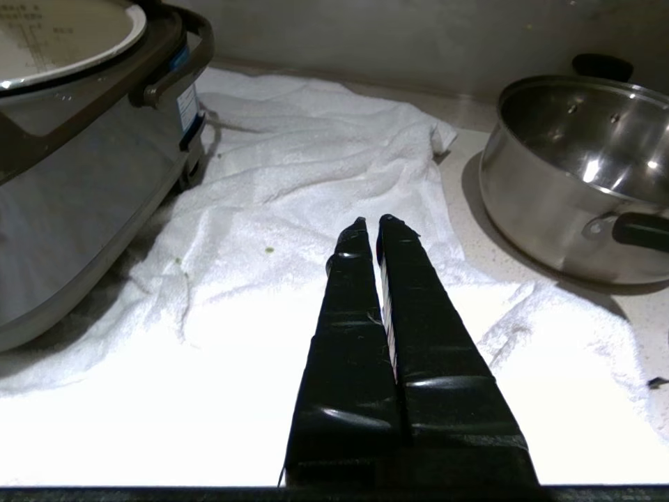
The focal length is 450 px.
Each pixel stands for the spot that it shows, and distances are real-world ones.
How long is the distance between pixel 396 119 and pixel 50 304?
17.04 inches

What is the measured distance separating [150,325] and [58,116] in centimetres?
16.0

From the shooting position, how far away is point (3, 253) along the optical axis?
0.837 feet

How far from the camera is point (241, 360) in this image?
1.109 ft

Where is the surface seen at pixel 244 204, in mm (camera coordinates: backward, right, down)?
(-456, -91, -46)

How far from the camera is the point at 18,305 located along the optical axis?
0.28 metres

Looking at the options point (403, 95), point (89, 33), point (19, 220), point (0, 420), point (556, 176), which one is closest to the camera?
point (19, 220)

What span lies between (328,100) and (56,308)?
1.373ft

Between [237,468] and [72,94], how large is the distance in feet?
0.86

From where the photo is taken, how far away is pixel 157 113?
0.36m

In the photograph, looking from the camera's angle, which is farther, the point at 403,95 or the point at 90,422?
the point at 403,95

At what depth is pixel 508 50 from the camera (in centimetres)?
58.3

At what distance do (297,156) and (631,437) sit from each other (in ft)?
1.31

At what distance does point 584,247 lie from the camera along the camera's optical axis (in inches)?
15.77

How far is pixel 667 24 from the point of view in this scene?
20.84 inches

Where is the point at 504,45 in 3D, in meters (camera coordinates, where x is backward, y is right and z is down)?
(-0.580, 0.223, -0.268)

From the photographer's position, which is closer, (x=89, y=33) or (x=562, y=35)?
(x=89, y=33)

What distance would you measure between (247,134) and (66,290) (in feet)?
1.01

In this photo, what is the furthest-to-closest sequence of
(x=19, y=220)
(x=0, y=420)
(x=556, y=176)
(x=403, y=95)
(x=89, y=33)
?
(x=403, y=95) → (x=89, y=33) → (x=556, y=176) → (x=0, y=420) → (x=19, y=220)

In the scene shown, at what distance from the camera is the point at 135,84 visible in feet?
1.06

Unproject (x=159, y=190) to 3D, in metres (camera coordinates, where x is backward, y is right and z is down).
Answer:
(-0.391, -0.152, -0.052)

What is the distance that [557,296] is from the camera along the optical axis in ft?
1.06

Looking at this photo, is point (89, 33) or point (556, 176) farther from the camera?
point (89, 33)
